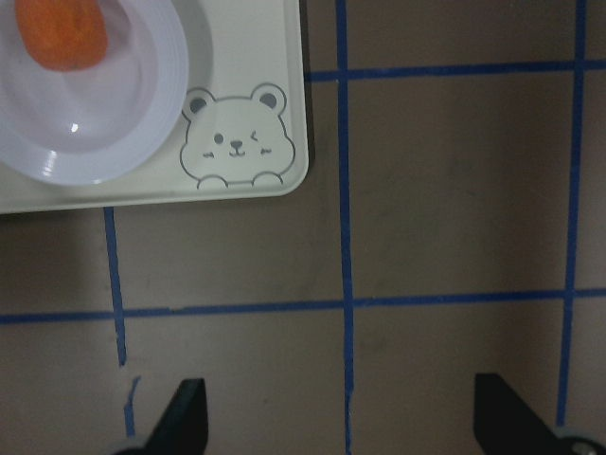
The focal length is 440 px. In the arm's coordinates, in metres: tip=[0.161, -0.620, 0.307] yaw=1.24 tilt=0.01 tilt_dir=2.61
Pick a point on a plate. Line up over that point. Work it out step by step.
Plate: pixel (82, 127)
Spot straight below the gripper: (317, 258)
Gap right in the picture: about -0.233 m
Gap up in the picture: about 0.138 m
Picture right, in the arm's axes = (cos(yaw), sin(yaw)) = (cos(1.24), sin(1.24)) = (0.325, 0.946)
Picture up, in the arm's axes = (-sin(yaw), cos(yaw)) = (-0.946, 0.325)
Move = gap right * picture right + gap up * picture up = -0.233 * (0.325, 0.946) + 0.138 * (-0.946, 0.325) = (-0.206, -0.176) m
Goal = tip + move = (0.161, -0.620) + (-0.206, -0.176) = (-0.045, -0.796) m
Distance to move = sqrt((-0.206)^2 + (-0.176)^2) = 0.271 m
Already lined up (within 0.02 m)? 0.271 >= 0.02, so no
